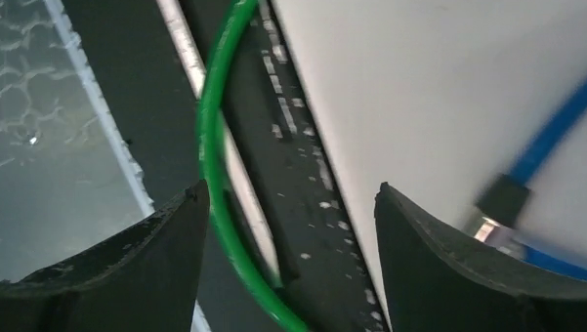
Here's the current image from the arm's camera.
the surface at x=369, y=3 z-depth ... 0.22 m
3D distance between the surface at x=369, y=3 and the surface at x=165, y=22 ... 0.12 m
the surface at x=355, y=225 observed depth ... 0.26 m
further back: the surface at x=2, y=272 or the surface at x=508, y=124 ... The surface at x=2, y=272
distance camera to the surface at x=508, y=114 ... 0.22 m
